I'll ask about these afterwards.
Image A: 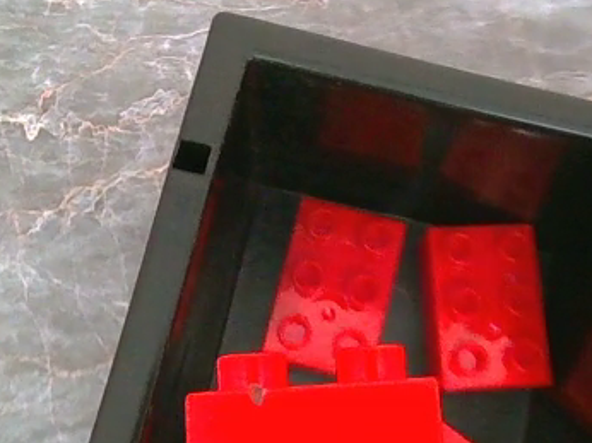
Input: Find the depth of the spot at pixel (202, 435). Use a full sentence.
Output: The estimated depth of the spot at pixel (202, 435) from the camera is 0.082 m.
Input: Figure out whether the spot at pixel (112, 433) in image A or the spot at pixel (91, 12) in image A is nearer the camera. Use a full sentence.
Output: Depth-wise, of the spot at pixel (91, 12) in image A and the spot at pixel (112, 433) in image A, the nearer is the spot at pixel (112, 433) in image A.
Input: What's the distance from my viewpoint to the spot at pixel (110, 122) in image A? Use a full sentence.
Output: The depth of the spot at pixel (110, 122) in image A is 0.230 m.
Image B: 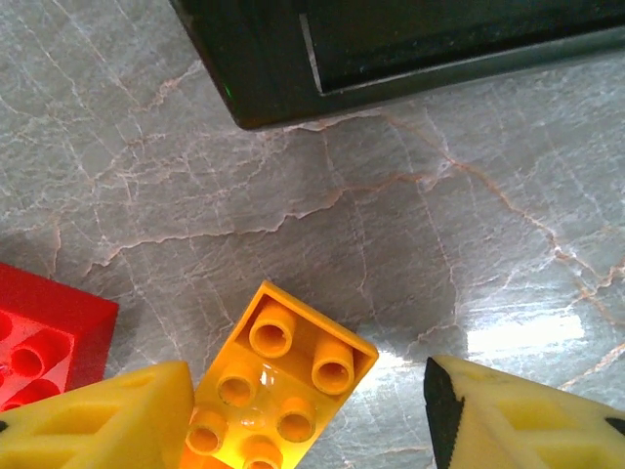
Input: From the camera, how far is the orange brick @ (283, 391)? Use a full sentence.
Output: The orange brick @ (283, 391) sits 0.093 m from the camera.
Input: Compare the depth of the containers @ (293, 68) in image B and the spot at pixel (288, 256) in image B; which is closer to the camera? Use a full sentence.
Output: Depth-wise, of the containers @ (293, 68) in image B and the spot at pixel (288, 256) in image B, the nearer is the containers @ (293, 68) in image B.
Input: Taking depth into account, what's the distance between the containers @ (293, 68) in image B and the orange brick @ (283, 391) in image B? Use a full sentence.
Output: The direct distance between the containers @ (293, 68) in image B and the orange brick @ (283, 391) in image B works out to 0.072 m.
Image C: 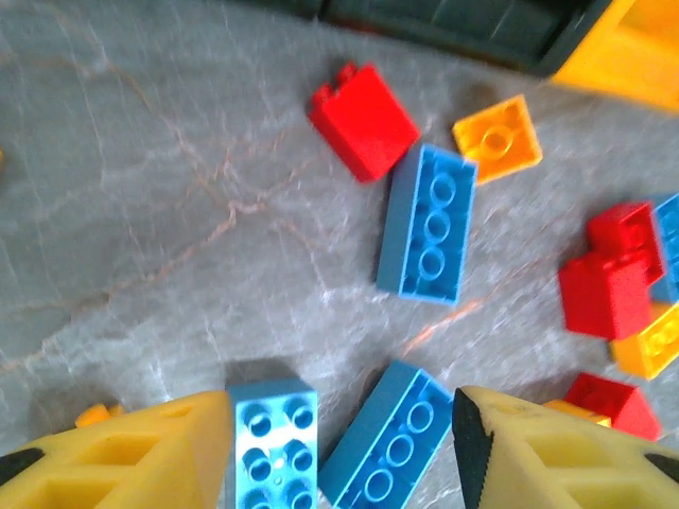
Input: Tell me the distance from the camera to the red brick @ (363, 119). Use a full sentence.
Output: Relative to the camera, the red brick @ (363, 119) sits at a depth of 0.171 m.
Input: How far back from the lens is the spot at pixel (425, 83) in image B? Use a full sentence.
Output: The distance between the camera and the spot at pixel (425, 83) in image B comes out to 0.061 m.
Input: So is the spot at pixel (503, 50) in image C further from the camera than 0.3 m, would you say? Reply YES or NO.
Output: NO
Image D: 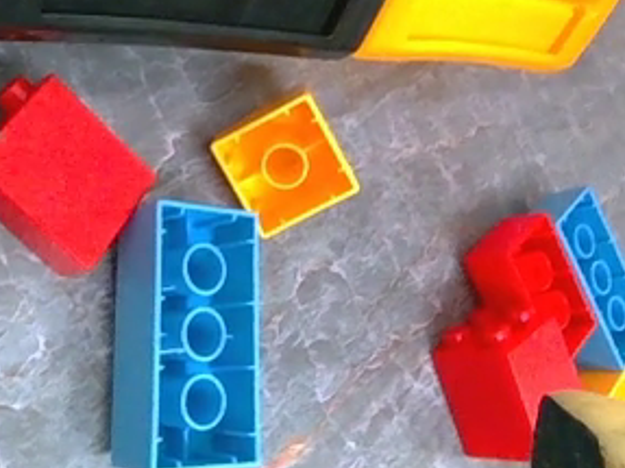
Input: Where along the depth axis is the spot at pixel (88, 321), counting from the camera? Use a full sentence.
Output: From the lens, the spot at pixel (88, 321) is about 0.218 m away.
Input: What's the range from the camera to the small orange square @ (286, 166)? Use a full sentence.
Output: The estimated depth of the small orange square @ (286, 166) from the camera is 0.247 m.
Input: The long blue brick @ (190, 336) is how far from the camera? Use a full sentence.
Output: Seen from the camera, the long blue brick @ (190, 336) lies at a depth of 0.221 m.
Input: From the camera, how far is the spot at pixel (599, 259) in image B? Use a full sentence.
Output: The camera sees the spot at pixel (599, 259) in image B at a depth of 0.096 m.
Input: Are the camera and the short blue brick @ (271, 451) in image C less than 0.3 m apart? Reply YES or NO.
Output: YES
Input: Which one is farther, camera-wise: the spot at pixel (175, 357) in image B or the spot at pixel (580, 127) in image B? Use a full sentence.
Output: Comparing how far the spot at pixel (175, 357) in image B and the spot at pixel (580, 127) in image B are from the camera, the farther is the spot at pixel (175, 357) in image B.
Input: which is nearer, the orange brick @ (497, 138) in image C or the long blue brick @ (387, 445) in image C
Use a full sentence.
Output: Between the orange brick @ (497, 138) in image C and the long blue brick @ (387, 445) in image C, the one more in the foreground is the long blue brick.
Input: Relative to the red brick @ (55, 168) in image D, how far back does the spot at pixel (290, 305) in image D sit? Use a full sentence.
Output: The depth offset of the spot at pixel (290, 305) in image D relative to the red brick @ (55, 168) in image D is 0.064 m.
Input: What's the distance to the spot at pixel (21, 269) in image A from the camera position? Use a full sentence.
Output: The camera sees the spot at pixel (21, 269) in image A at a depth of 0.215 m.
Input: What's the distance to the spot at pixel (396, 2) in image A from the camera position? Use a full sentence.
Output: Seen from the camera, the spot at pixel (396, 2) in image A lies at a depth of 0.246 m.
